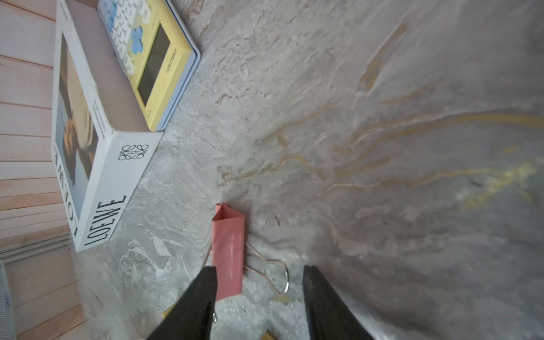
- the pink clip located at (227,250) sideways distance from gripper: Left 2.1 centimetres.
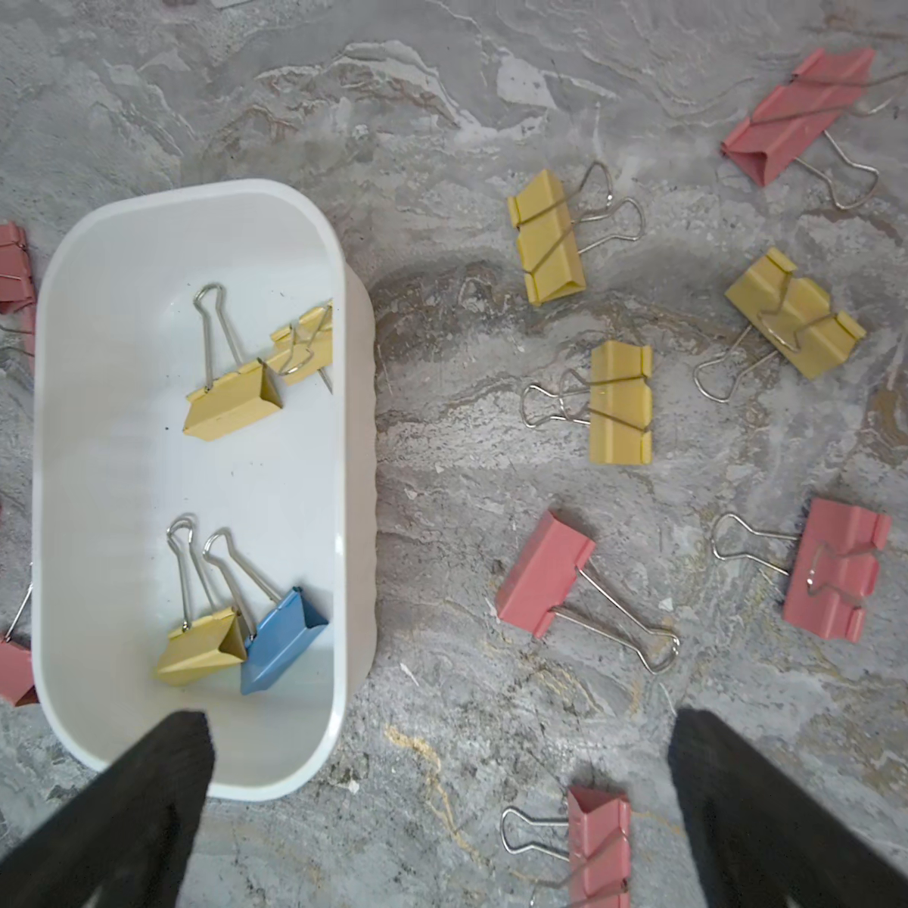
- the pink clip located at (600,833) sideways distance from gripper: Right 6.8 centimetres.
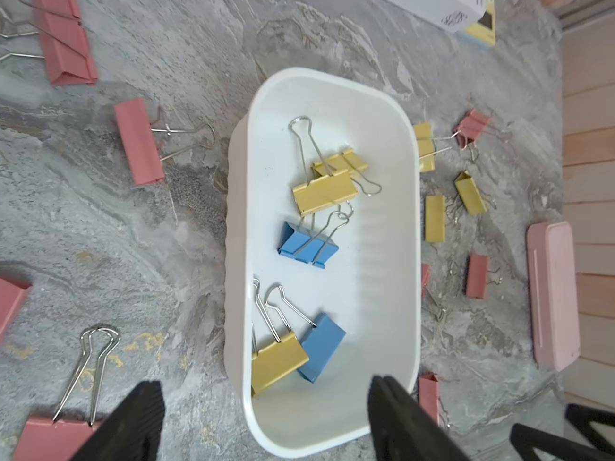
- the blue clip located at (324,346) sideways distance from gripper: Right 5.1 centimetres.
